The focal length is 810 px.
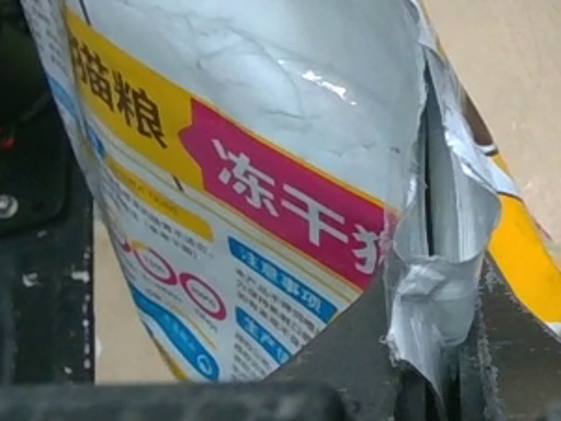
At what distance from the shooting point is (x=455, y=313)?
0.330 feet

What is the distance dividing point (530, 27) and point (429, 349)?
1.327 ft

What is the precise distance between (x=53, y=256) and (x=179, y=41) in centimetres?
36.0

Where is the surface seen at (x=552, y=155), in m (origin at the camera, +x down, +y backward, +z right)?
(-0.029, -0.416, 0.145)

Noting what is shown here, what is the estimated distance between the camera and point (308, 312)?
0.608ft

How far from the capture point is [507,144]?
429 millimetres

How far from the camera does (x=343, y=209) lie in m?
0.157

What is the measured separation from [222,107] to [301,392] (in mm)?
132

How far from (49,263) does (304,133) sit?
0.372 meters

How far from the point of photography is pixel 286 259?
0.180 meters

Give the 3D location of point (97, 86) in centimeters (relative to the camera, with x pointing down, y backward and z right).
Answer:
(-2.8, -19.1, -3.9)

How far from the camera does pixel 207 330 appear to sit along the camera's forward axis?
0.746ft

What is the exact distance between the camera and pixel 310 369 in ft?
0.287

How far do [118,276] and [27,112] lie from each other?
131 mm

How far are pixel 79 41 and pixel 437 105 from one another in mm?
103

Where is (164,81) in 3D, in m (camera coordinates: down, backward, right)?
(-0.027, -0.171, -0.023)

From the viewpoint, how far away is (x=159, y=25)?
0.538 feet

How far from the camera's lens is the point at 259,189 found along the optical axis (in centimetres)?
17.1
